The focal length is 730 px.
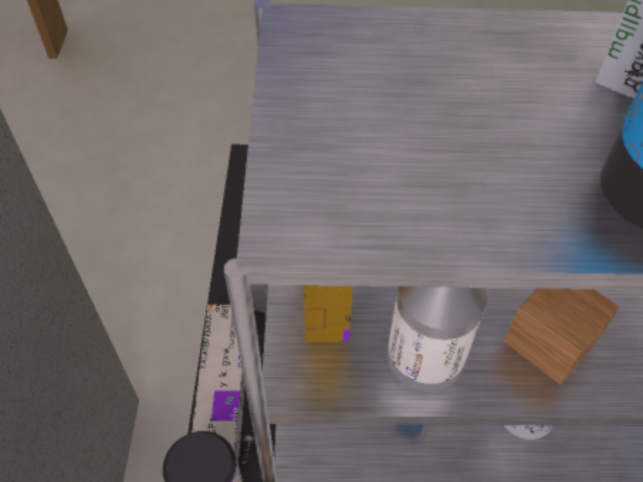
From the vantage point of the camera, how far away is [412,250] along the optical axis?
418 mm

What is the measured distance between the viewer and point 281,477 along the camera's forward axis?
0.753m

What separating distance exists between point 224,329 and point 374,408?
0.295m

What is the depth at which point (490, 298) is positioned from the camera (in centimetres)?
64.2

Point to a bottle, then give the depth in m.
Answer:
[433,333], 0.514 m

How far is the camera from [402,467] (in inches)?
29.88

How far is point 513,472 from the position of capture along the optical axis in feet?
2.478

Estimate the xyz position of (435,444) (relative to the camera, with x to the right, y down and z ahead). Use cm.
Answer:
(12.3, 22.0, 77.4)

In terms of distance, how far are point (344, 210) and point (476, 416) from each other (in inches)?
9.40

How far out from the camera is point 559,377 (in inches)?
23.04

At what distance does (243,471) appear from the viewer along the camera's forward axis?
0.773 m

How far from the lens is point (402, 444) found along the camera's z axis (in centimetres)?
77.4

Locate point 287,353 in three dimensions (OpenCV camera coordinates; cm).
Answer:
(-2.8, 9.5, 60.8)
